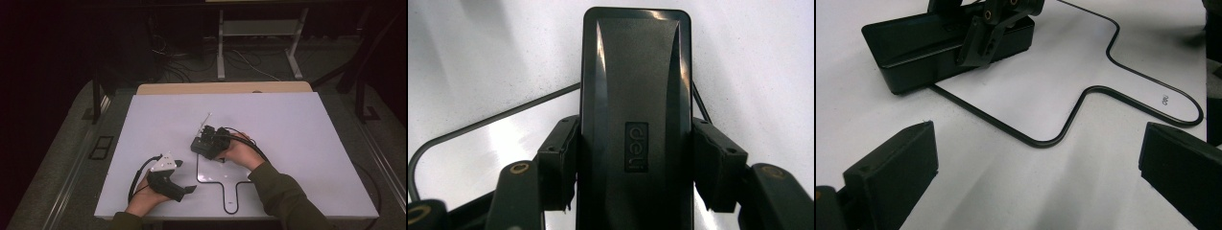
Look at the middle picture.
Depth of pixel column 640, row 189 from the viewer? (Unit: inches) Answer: 2.9 inches or so.
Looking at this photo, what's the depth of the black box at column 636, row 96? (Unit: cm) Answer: I'd estimate 7.9 centimetres.
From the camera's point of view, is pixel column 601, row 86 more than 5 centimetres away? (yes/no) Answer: Yes
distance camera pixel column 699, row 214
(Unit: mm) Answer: About 117 millimetres.
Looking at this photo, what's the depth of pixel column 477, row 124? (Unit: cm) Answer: About 11.3 centimetres.
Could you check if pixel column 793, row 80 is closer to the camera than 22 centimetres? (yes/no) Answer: Yes
